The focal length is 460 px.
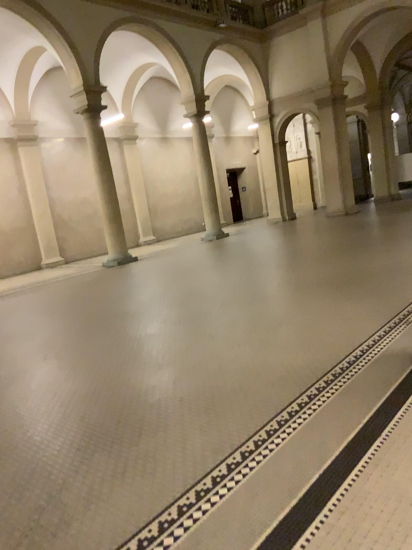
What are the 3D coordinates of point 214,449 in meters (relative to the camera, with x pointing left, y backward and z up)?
(-0.05, -2.61, -1.03)

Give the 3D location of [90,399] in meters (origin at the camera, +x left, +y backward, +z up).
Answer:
(0.92, -3.64, -1.04)

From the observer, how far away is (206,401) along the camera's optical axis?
3252 mm

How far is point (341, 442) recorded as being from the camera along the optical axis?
2473mm

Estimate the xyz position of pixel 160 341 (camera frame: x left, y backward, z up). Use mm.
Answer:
(466, -4832, -768)

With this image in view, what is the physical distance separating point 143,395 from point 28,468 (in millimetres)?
1020

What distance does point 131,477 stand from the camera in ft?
8.14

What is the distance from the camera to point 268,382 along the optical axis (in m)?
3.41

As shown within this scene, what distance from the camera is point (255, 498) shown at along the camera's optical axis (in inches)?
84.0

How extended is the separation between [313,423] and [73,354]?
2.97 meters

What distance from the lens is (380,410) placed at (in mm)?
2711

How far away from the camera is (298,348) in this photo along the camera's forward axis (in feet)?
13.3

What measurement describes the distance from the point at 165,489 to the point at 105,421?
104 cm

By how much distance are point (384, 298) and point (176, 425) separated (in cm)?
295

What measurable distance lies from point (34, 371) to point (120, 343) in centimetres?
91

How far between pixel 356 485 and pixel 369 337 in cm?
200

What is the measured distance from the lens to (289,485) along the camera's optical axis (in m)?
2.18

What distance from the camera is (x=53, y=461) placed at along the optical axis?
2.78 metres
